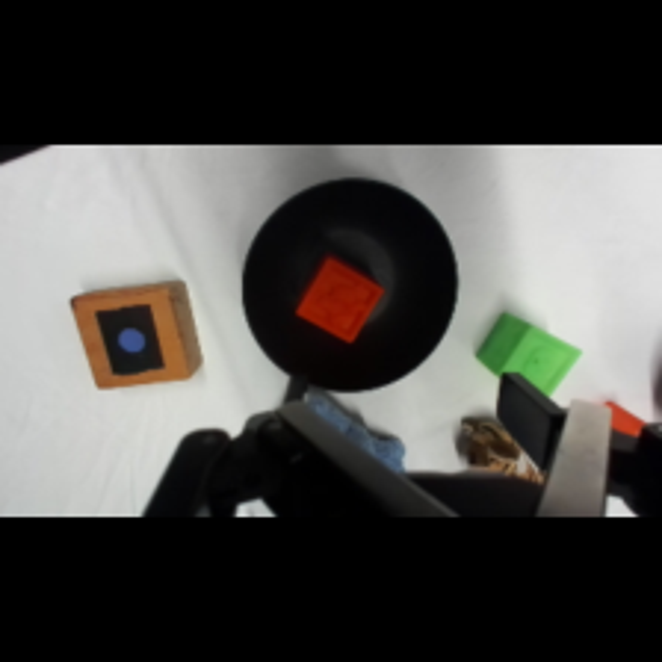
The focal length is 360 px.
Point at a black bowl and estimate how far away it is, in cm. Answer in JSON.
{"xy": [385, 231], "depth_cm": 32.5}
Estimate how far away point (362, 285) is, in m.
0.297
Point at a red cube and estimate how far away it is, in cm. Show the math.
Location: (338, 299)
Edges: (311, 284), (367, 317)
Size in the image = sqrt((367 - 311)**2 + (317 - 284)**2) = 65 px
Actual size ~ 5.5 cm
Depth = focal length * actual size / size in the image = 360 * 5.5 / 65 = 30.5 cm
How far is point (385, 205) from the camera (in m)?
0.293
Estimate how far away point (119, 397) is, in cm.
37.3
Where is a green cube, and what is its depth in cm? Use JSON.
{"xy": [512, 347], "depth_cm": 32.2}
